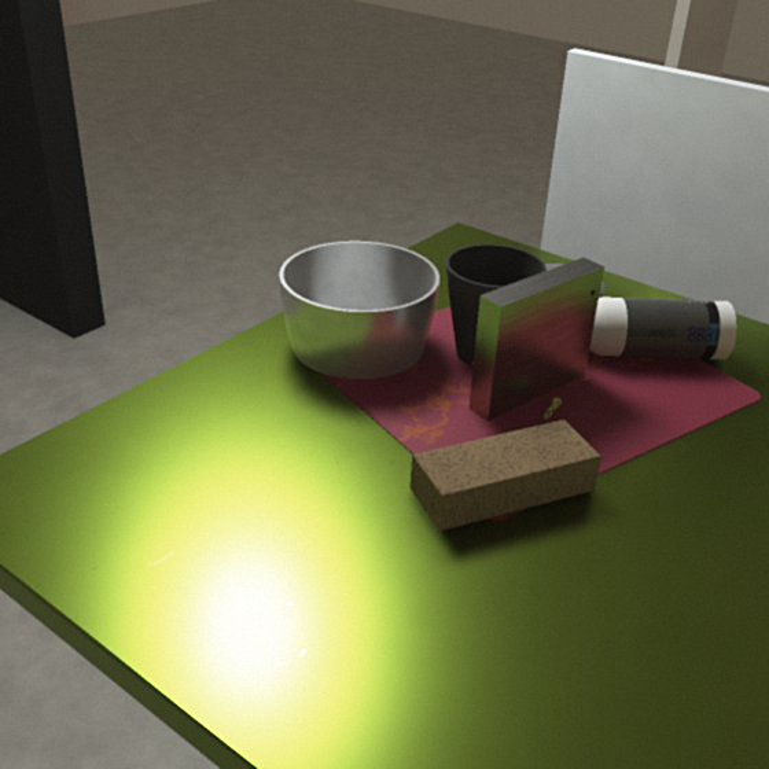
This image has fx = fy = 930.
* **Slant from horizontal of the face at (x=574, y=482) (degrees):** 90
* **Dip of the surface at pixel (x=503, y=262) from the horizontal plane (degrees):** 81
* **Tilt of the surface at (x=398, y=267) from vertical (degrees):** 4
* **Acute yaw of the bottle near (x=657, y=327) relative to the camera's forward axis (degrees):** 89
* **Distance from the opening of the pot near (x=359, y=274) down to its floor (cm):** 7.2
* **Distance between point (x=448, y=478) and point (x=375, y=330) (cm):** 18.7
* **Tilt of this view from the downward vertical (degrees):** 57
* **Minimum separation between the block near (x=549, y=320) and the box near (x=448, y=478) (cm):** 6.0
